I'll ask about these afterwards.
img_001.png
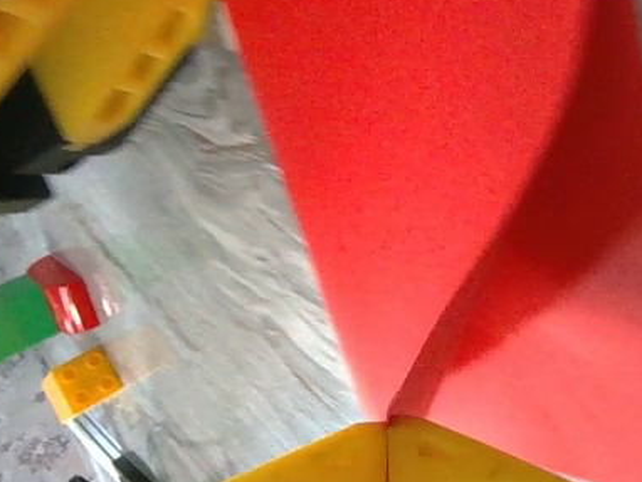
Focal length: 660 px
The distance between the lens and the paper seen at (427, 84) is 11 cm.
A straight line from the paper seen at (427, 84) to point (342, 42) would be 2 cm long.
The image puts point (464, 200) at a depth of 12 cm.
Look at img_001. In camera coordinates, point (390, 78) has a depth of 12 cm.
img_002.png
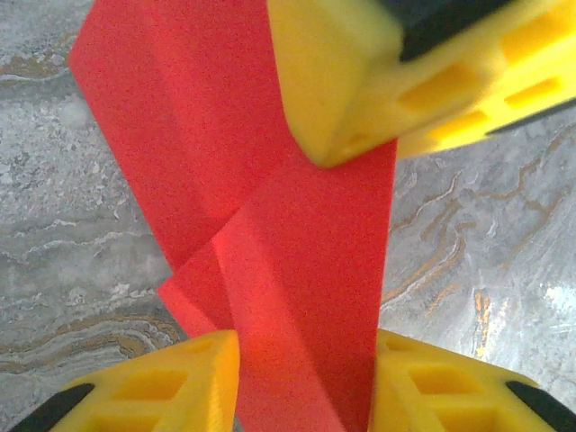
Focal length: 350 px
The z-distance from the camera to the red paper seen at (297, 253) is 8 cm.
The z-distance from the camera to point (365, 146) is 6 cm.
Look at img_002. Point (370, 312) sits 7 cm from the camera.
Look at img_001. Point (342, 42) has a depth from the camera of 13 cm.
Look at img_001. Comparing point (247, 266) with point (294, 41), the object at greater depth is point (247, 266).
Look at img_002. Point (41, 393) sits 11 cm from the camera.
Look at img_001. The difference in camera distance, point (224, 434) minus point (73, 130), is 15 cm.
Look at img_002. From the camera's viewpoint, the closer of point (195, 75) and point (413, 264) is point (195, 75).
